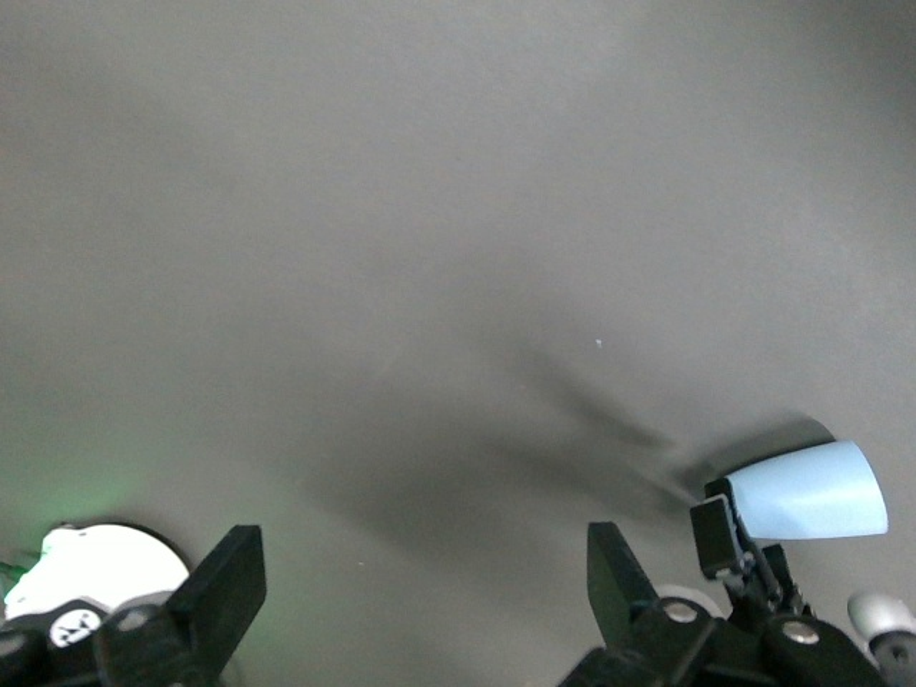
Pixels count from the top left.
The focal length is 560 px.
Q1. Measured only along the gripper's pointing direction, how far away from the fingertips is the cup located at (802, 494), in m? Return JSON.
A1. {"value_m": 0.284}

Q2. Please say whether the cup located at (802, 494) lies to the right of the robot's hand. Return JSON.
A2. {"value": true}

